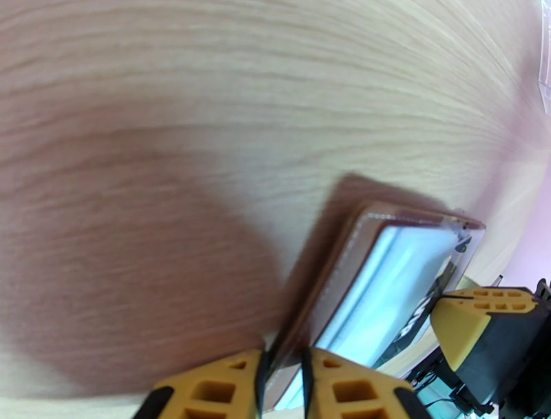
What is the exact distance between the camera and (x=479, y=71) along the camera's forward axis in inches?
3.17

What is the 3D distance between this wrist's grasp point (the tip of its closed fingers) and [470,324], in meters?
0.096

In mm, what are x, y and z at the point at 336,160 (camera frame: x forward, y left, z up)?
(65, -13, 13)

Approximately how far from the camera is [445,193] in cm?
10.4

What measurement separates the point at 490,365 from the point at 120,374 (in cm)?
16.1

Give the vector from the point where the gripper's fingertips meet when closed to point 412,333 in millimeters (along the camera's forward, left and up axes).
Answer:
(52, -75, -19)

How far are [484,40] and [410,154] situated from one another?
0.068m

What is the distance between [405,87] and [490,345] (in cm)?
12.7

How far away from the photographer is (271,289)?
76 mm

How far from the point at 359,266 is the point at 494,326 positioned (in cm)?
9.5

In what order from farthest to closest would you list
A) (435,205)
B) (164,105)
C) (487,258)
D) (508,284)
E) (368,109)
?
(508,284), (487,258), (435,205), (368,109), (164,105)

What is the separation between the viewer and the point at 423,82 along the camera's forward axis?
2.66 inches

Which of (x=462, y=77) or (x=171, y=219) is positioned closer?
(x=171, y=219)

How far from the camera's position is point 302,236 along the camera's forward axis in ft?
0.235

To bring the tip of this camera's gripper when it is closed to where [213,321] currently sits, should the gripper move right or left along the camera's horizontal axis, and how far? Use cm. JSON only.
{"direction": "left", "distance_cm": 1.9}

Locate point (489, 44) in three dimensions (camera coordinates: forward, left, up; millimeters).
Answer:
(77, -89, 72)

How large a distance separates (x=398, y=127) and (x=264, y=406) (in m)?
0.113

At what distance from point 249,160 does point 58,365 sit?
0.074 m

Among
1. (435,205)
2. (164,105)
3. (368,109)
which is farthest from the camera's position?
(435,205)

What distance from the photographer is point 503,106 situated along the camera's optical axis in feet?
0.349

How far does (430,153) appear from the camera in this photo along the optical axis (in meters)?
0.084

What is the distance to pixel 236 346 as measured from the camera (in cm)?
8.1

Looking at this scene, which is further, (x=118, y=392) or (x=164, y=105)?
(x=118, y=392)

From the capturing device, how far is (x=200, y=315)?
0.067 meters

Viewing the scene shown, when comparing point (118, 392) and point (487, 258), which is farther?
point (487, 258)

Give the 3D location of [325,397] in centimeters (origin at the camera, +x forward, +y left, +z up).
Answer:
(6.1, -1.2, -4.5)

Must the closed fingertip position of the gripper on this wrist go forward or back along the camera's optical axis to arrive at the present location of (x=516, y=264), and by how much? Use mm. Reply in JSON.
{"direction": "forward", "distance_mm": 394}
